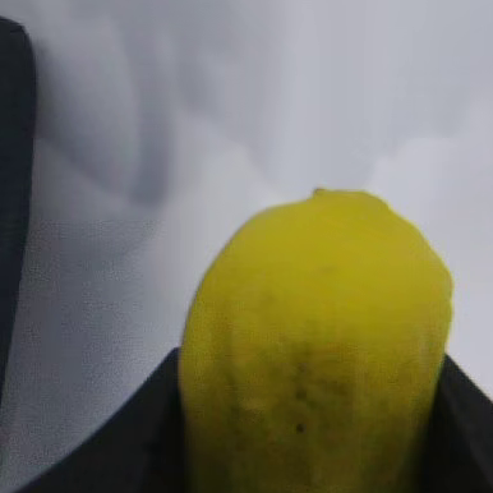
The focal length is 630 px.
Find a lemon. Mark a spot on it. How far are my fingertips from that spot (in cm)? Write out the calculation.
Where the fingertips would meet: at (303, 389), depth ≈ 12.1 cm
Lemon: at (313, 350), depth ≈ 8.8 cm
Ahead = object depth − fingertip depth = 8.8 − 12.1 = -3.3 cm
Right of the fingertips ≈ 0.2 cm
Down from the fingertips ≈ -1.2 cm
Straight-line distance = √(ahead² + right² + down²) = √((-3.3)² + 0.2² + (-1.2)²) = 3.5 cm
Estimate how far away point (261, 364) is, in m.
0.089
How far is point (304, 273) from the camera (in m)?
0.094
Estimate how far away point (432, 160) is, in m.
0.187
